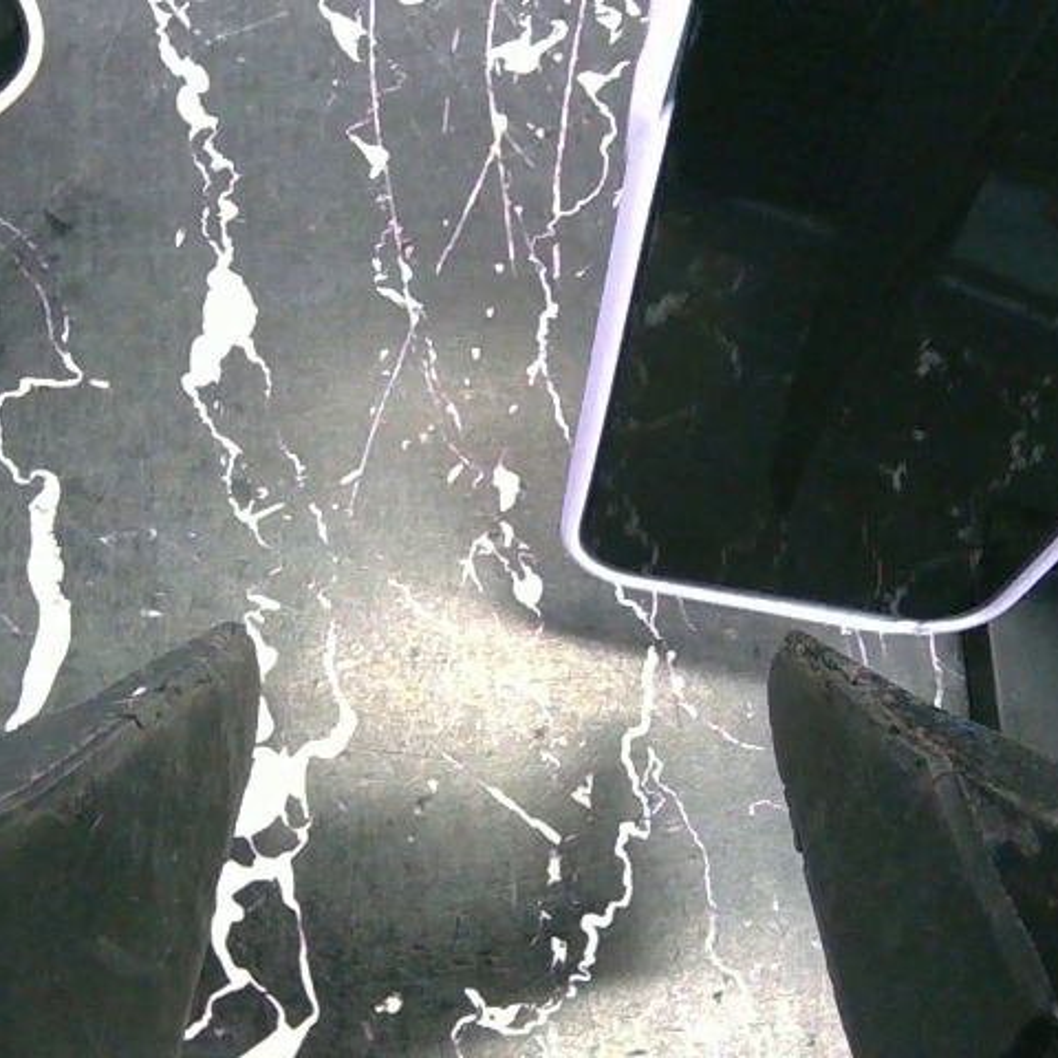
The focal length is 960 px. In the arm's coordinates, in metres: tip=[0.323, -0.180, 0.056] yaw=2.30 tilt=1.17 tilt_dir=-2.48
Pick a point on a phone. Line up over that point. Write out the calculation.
Phone: at (988, 214)
Going straight down, the gripper lands at: (479, 687)
Offset right in the image ≈ 0.047 m
Offset up in the image ≈ 0.042 m
Image right, in the arm's axes = (cos(yaw), sin(yaw)) = (cos(2.30), sin(2.30)) = (-0.666, 0.746)
Image up, in the arm's axes = (-sin(yaw), cos(yaw)) = (-0.746, -0.666)
Move = offset right * image right + offset up * image up = 0.047 * (-0.666, 0.746) + 0.042 * (-0.746, -0.666) = (-0.063, 0.007) m
New position = tip + move = (0.323, -0.180) + (-0.063, 0.007) = (0.260, -0.173) m
Distance to move = sqrt((-0.063)^2 + 0.007^2) = 0.063 m
Lined up to begin with (within 0.02 m)? 0.063 >= 0.02, so no
